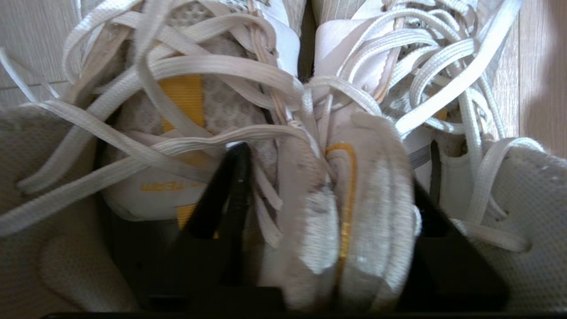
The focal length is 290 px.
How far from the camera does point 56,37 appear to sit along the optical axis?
155mm
